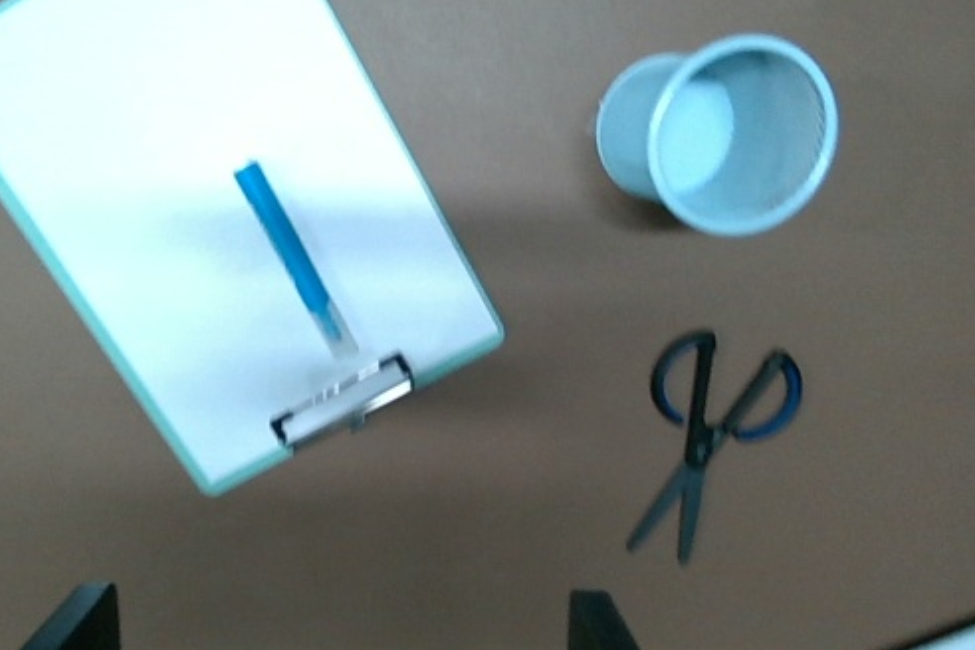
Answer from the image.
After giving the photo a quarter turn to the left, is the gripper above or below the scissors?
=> below
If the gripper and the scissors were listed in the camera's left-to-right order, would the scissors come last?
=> yes
